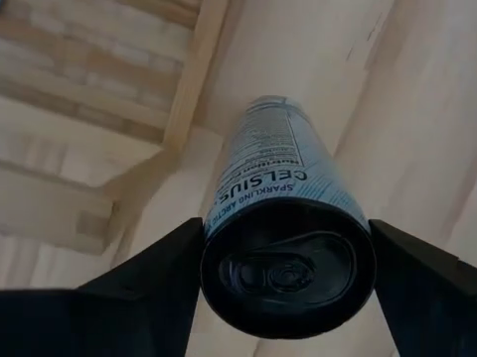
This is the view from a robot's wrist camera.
Measured sideways from the fingers, the position of the black-lidded can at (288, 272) is 0.2 centimeters left.
The black-lidded can sits 10.0 centimeters from the camera.
Viewed through the wrist-mounted camera, the black-lidded can is displaced vertically from the gripper's boresight by 0.6 centimeters down.
